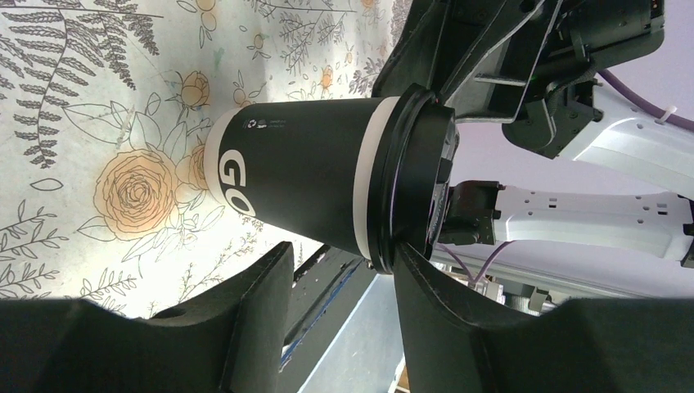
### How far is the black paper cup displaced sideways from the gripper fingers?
Around 0.013 metres left.

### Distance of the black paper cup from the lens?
Around 0.146 metres.

